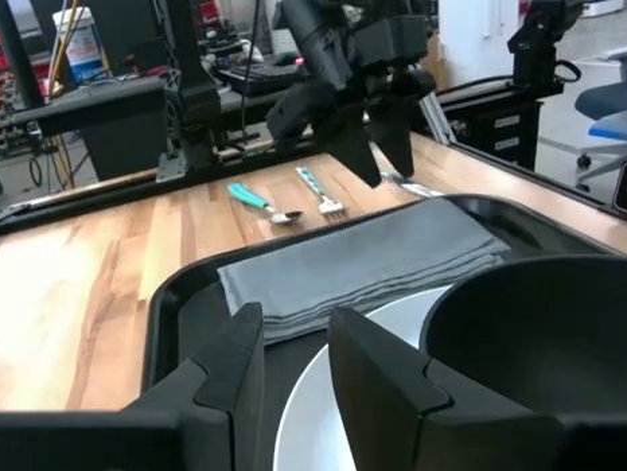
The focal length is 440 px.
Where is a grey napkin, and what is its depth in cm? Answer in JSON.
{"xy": [421, 246], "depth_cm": 39.3}
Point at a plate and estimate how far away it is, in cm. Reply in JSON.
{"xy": [311, 450], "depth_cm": 22.9}
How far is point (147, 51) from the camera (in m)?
1.118
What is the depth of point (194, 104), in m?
0.664
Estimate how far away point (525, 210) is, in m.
0.391
